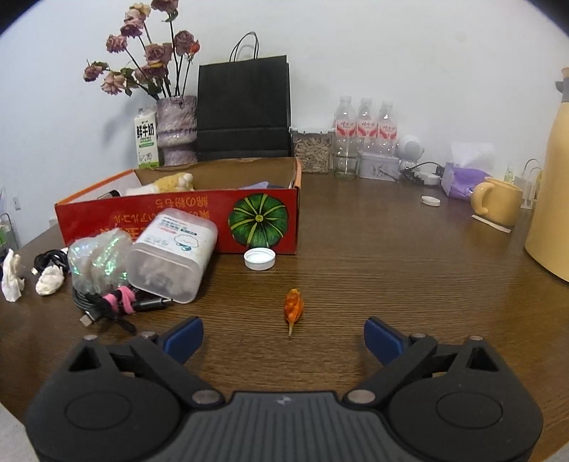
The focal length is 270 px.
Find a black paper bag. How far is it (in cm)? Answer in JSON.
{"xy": [244, 98], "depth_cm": 59.7}
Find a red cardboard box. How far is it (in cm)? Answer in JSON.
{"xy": [242, 214], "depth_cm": 25.3}
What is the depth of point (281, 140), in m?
0.638
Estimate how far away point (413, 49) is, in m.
0.547
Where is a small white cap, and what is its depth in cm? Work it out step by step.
Position in the image: (259, 258)
Opposite edges: (244, 259), (275, 259)
Apparent span = 275 - 244 = 31 px
Real span ~ 2.9 cm
Distance = focal length * real span / apparent span = 270 * 2.9 / 31 = 25.3 cm
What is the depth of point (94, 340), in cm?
7.2
